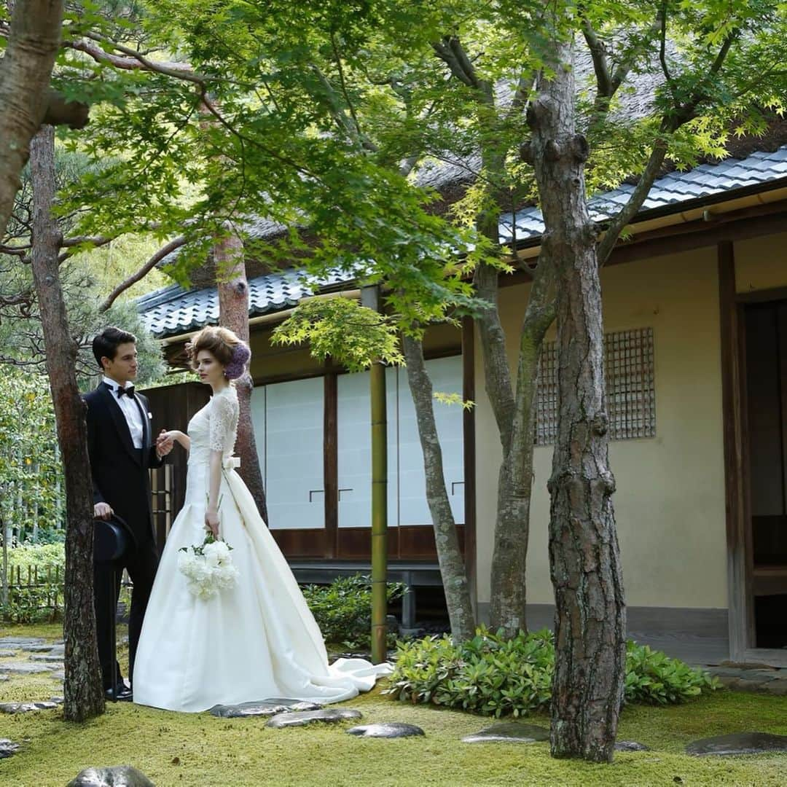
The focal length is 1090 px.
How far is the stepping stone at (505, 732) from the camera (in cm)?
487.5
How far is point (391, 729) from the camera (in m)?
4.977
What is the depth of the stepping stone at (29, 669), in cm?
769.5
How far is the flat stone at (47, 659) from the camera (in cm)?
843.8
